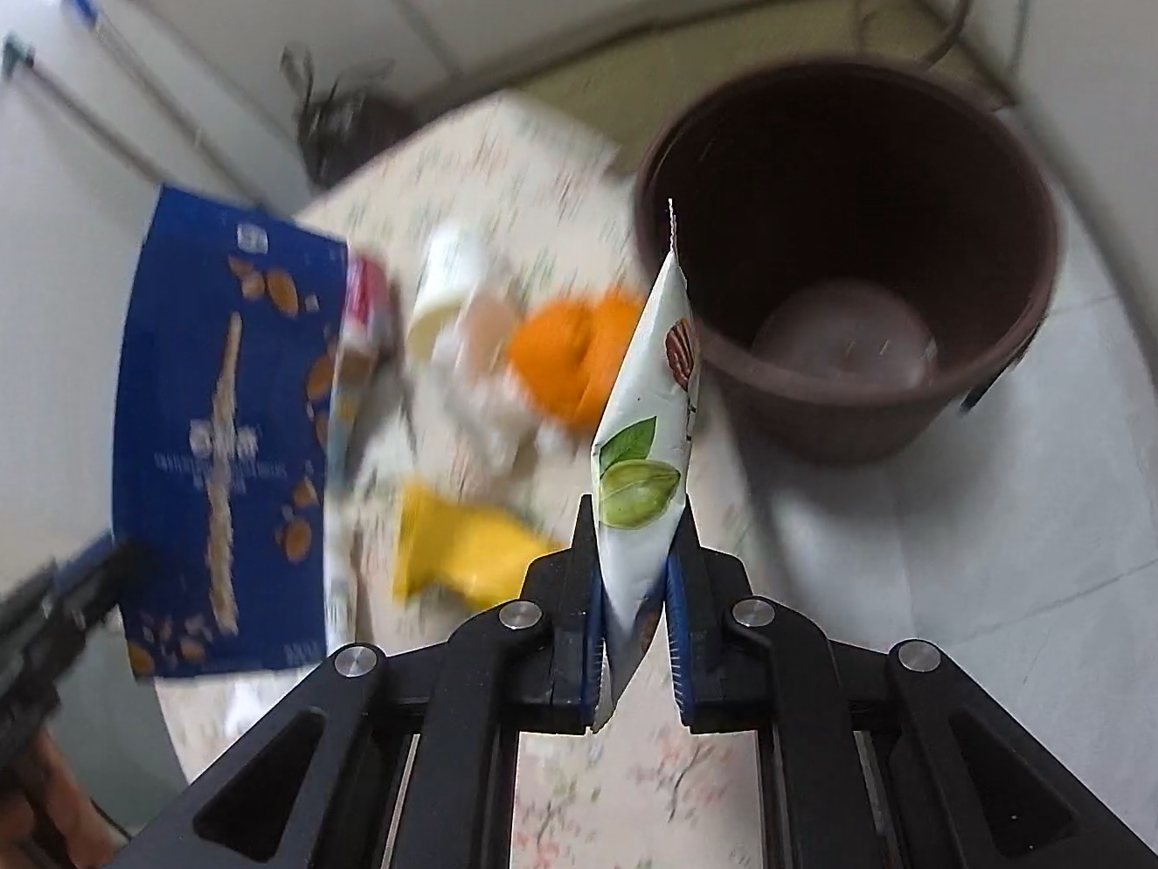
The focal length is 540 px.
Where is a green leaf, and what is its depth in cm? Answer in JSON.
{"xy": [629, 443], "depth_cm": 9.6}
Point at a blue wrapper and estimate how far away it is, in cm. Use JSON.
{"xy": [236, 305], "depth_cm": 14.2}
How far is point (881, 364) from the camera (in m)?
0.509
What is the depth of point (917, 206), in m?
0.389
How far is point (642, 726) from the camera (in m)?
0.233
